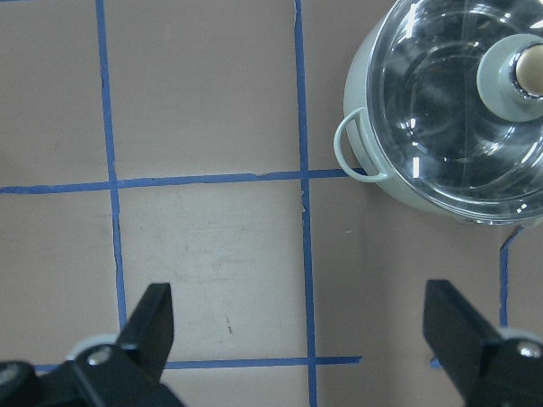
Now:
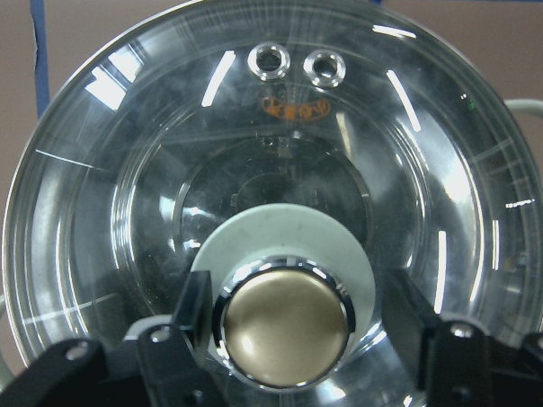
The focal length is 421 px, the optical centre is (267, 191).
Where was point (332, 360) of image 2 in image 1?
out of view
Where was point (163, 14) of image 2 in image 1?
out of view
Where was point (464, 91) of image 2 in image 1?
out of view
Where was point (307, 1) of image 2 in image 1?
out of view
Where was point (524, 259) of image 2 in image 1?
out of view
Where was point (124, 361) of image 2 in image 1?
on the gripper
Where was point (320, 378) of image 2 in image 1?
out of view
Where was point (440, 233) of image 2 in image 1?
out of view
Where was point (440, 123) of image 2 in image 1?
out of view
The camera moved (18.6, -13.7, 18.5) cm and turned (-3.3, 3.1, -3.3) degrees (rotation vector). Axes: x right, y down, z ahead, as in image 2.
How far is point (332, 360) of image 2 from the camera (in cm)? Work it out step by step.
In image 1: out of view, so can't triangulate
Estimated depth ≈ 13.2 cm
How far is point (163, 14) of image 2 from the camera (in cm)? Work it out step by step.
In image 1: out of view, so can't triangulate
Estimated depth ≈ 18.9 cm
